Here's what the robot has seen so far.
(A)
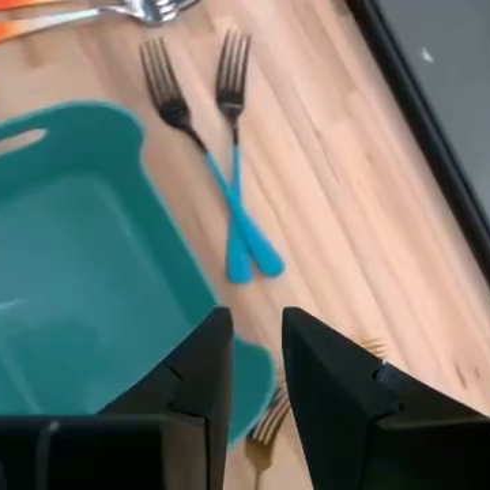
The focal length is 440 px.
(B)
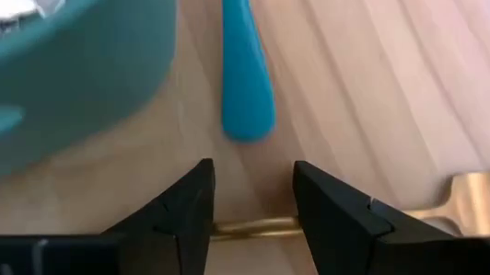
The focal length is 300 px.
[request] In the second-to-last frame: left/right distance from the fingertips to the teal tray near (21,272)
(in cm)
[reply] 14.1 cm left, more or less.
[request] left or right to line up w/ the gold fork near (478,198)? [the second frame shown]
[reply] Right, that's it.
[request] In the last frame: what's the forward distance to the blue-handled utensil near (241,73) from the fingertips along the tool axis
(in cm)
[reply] 1.2 cm from the fingertips.
